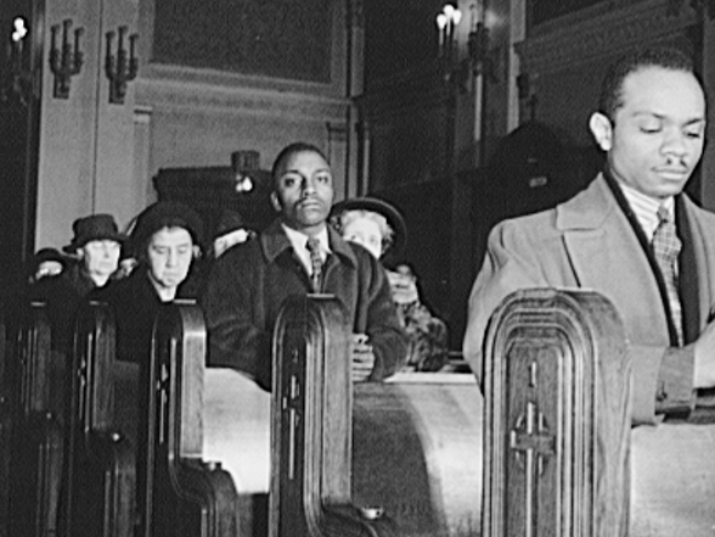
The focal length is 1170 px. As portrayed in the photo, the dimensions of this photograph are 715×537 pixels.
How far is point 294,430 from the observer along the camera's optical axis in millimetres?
1383

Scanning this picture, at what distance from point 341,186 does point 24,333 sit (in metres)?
5.11

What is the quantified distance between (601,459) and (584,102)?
4.30 m

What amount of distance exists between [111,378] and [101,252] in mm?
1943

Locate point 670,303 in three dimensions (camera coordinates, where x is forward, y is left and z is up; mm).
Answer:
(1347, -358, -40)

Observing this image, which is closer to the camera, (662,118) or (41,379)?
(662,118)

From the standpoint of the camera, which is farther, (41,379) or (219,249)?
(219,249)

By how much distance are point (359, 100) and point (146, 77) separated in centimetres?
136

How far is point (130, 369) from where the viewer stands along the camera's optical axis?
2.02 meters

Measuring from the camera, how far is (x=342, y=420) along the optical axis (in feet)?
4.44

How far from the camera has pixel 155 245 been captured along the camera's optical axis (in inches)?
114

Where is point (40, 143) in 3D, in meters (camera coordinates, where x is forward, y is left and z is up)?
(6.09, 1.65, 0.65)

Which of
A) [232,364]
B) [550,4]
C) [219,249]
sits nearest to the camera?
[232,364]

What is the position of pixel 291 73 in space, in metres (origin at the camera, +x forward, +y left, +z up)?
(7.27, 0.41, 1.21)

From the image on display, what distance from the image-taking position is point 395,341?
2245 mm

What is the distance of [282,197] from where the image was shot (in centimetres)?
241

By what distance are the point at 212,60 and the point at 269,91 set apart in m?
0.40

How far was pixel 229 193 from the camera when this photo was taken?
6433 millimetres

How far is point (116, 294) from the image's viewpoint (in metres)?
2.91

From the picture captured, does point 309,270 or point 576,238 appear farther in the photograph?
point 309,270

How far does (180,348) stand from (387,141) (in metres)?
5.58

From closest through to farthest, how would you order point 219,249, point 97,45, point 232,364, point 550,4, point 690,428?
1. point 690,428
2. point 232,364
3. point 219,249
4. point 550,4
5. point 97,45

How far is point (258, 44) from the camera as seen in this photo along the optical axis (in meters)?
7.16
